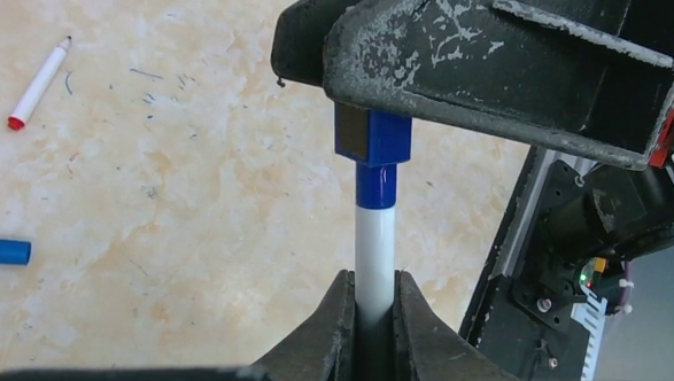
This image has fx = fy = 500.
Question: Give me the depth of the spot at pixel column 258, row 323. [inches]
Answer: 14.0

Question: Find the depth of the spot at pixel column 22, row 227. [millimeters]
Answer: 326

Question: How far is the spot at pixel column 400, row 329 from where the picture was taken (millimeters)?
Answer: 106

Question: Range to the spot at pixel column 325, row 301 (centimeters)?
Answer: 12.0

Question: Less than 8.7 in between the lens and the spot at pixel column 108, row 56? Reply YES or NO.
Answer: NO

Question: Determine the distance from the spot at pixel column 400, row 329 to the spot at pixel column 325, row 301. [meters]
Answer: 0.022

